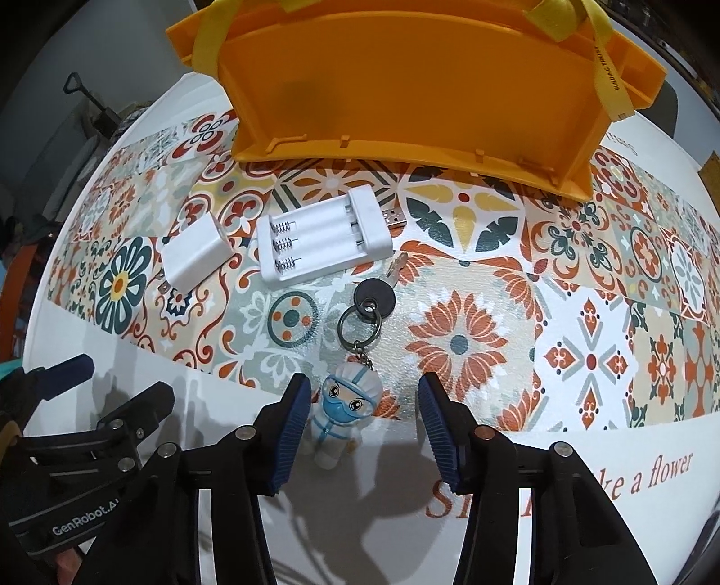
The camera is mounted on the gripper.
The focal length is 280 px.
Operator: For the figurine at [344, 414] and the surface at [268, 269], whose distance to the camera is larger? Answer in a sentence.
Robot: Of the pair the figurine at [344, 414] and the surface at [268, 269], the one farther out is the surface at [268, 269].
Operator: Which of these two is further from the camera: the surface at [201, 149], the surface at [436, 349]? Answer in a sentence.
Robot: In terms of distance to the camera, between the surface at [201, 149] and the surface at [436, 349] the larger belongs to the surface at [201, 149].
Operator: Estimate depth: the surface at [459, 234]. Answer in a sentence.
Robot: The surface at [459, 234] appears at a camera distance of 6.3 inches.
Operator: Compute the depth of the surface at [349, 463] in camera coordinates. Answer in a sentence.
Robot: In this image, the depth of the surface at [349, 463] is roughly 5.0 inches.
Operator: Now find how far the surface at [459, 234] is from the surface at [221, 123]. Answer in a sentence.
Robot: The segment joining the surface at [221, 123] and the surface at [459, 234] has a length of 11.6 inches.
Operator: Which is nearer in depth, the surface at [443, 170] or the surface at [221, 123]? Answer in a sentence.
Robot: Between the surface at [443, 170] and the surface at [221, 123], the lens is nearest to the surface at [443, 170].
